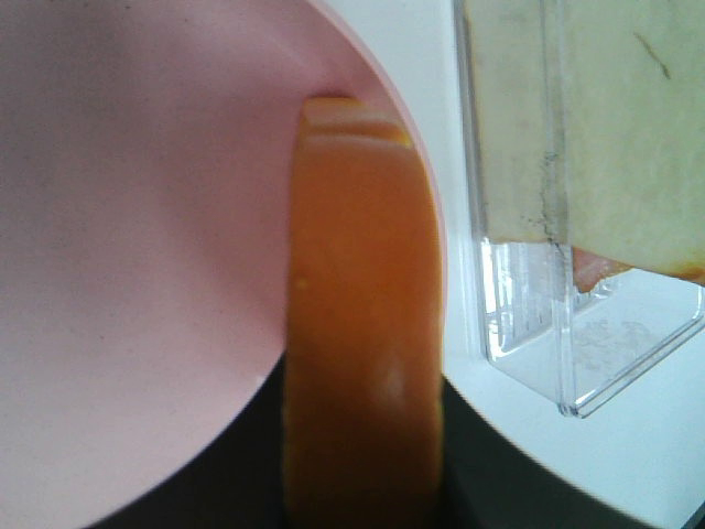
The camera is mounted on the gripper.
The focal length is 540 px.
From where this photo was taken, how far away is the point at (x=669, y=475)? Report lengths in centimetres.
around 42.6 cm
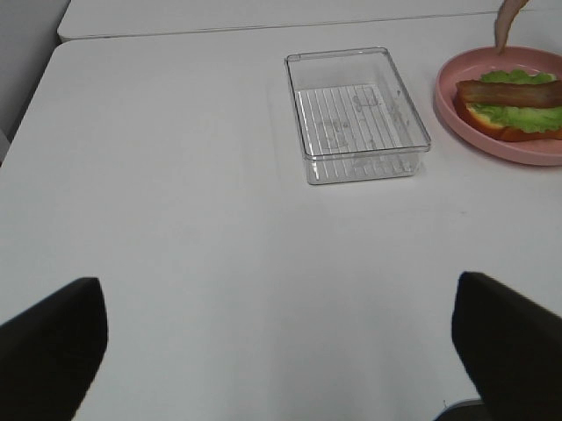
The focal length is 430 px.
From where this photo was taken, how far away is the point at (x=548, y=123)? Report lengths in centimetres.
around 49.6 cm
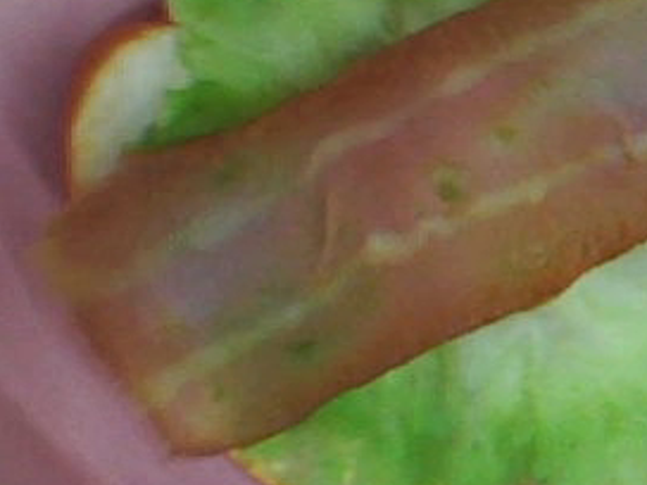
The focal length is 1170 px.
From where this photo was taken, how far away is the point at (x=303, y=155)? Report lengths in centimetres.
around 16.2 cm
